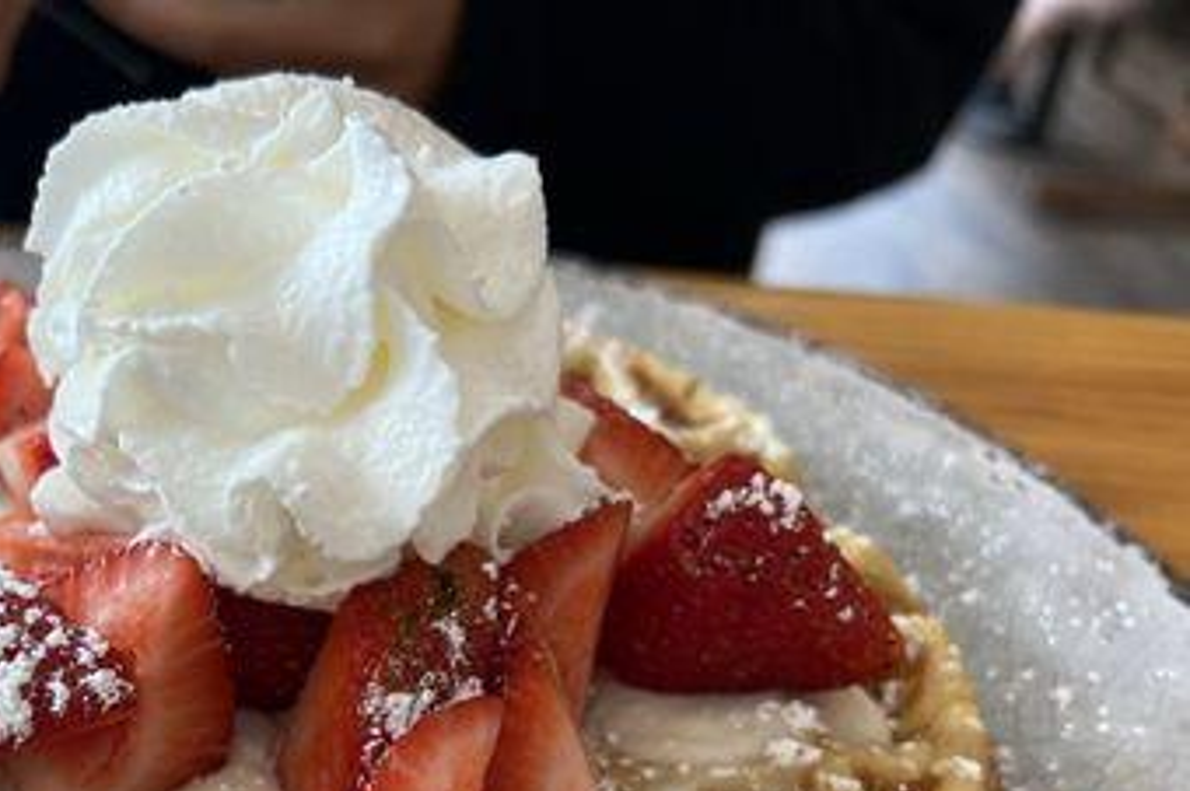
width of the whipped cream swirl at pixel x=299, y=334 in scene (millimetres): 78
